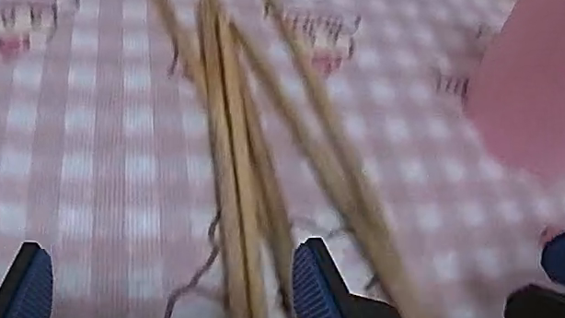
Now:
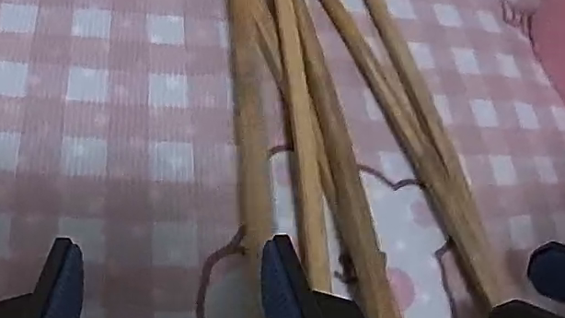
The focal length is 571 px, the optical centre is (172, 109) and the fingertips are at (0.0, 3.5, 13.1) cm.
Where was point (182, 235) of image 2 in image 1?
[151, 276]
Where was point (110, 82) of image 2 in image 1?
[95, 164]
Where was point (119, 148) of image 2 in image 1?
[102, 214]
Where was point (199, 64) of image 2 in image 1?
[165, 146]
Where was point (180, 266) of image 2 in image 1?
[150, 298]
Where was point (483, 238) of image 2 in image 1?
[404, 274]
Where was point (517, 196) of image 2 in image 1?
[442, 238]
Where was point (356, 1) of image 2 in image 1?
[298, 87]
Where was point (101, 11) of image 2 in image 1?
[87, 108]
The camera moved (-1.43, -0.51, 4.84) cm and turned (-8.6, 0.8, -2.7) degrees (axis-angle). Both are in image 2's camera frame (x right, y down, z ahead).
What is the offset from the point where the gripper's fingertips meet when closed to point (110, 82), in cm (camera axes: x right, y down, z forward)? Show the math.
Same point in image 1: (95, 164)
Lens distortion: small
With the camera's turn undone = (95, 164) rotated by (8.6, -0.8, 2.7) degrees = (87, 74)
Parallax in x = 87 - 110 = -23 px
Pixels from centre = 87 - 172 = -85 px
Depth = (focal length * move right - pixels from centre * move ahead) / parallax = (571 * (-1.43) - (-85) * 4.84) / (-23) = (-816.53 - (-411.4)) / (-23) = -405.13 / (-23) = 17.6 cm
Right of the camera = (x - centre x) * depth / focal length = (110 - 172) * 17.6 / 571 = -1.9 cm
Down from the camera = (y - centre y) * depth / focal length = (82 - 109) * 17.6 / 571 = -0.8 cm
From the fingertips = (right, down, depth) - fingertips = (-1.9, -0.8, 17.6) - (0.0, 3.5, 13.1) = (-1.9, -4.3, 4.5) cm
Between the fingers? no
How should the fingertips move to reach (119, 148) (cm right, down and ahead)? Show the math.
Same point in image 1: (102, 214)
Lens distortion: small
With the camera's turn undone = (102, 214) rotated by (8.6, -0.8, 2.7) degrees = (92, 124)
Parallax in x = 92 - 119 = -27 px
Pixels from centre = 92 - 172 = -80 px
Depth = (focal length * move right - pixels from centre * move ahead) / parallax = (571 * (-1.43) - (-80) * 4.84) / (-27) = (-816.53 - (-387.2)) / (-27) = -429.33 / (-27) = 15.9 cm
Right of the camera = (x - centre x) * depth / focal length = (119 - 172) * 15.9 / 571 = -1.5 cm
Down from the camera = (y - centre y) * depth / focal length = (148 - 109) * 15.9 / 571 = 1.1 cm
From the fingertips = (right, down, depth) - fingertips = (-1.5, 1.1, 15.9) - (0.0, 3.5, 13.1) = (-1.5, -2.4, 2.8) cm
Between the fingers? no
